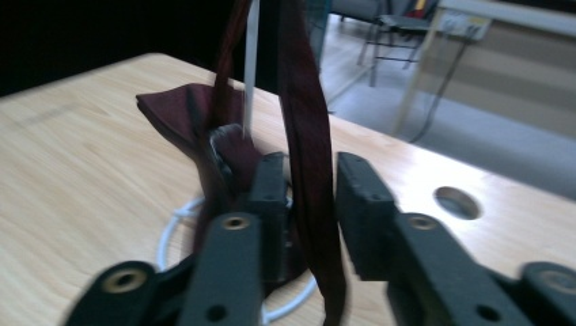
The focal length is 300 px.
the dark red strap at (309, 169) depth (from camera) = 3.9 in
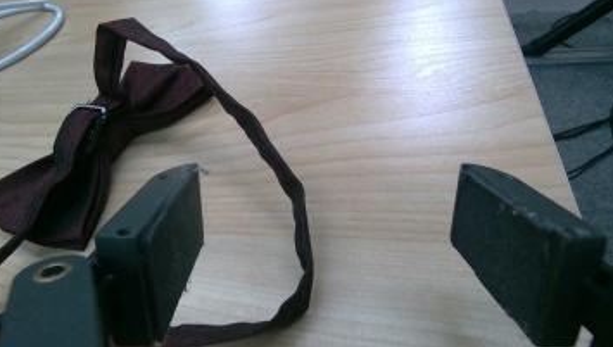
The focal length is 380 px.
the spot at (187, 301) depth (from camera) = 5.2 in
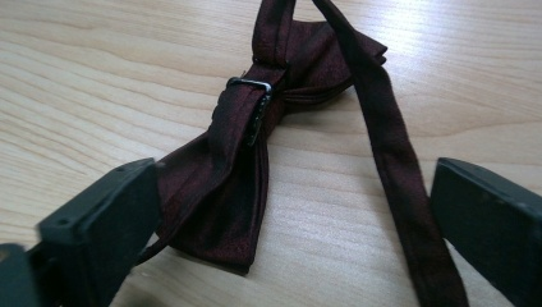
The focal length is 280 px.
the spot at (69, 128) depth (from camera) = 5.3 in
